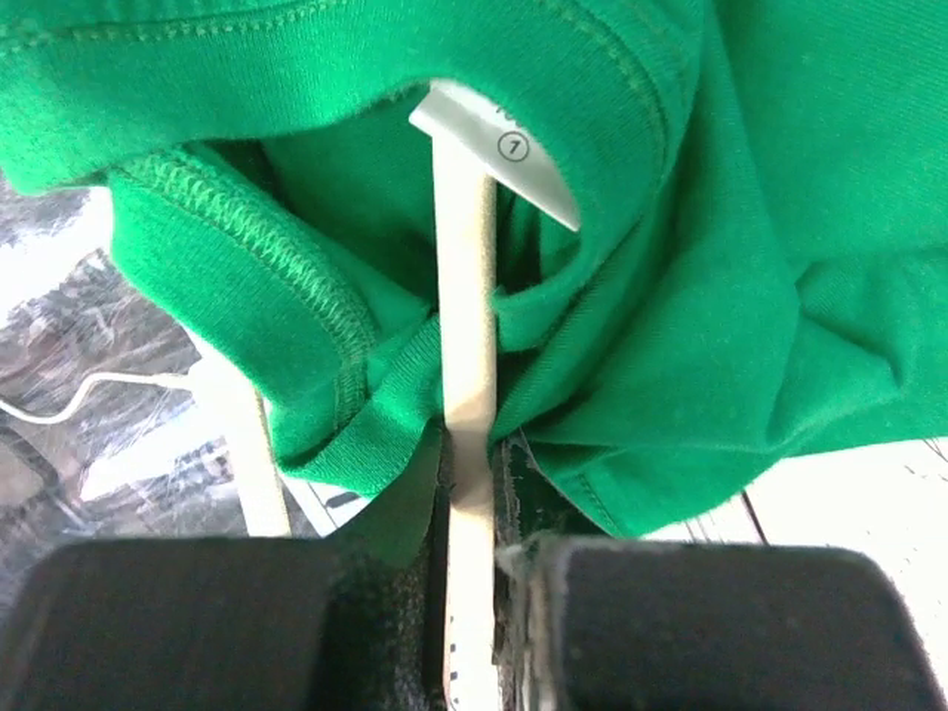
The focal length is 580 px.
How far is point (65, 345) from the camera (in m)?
0.18
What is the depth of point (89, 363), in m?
0.19
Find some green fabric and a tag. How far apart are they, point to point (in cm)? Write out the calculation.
Green fabric: at (742, 311), depth ≈ 11.9 cm
Tag: at (455, 111), depth ≈ 10.1 cm
Offset across the image ≈ 6.7 cm
Depth offset = 11.9 - 10.1 = 1.8 cm
Total distance = sqrt(offset across the image^2 + depth offset^2) = sqrt(6.7^2 + 1.8^2) = 6.9 cm
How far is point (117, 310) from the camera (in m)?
0.18
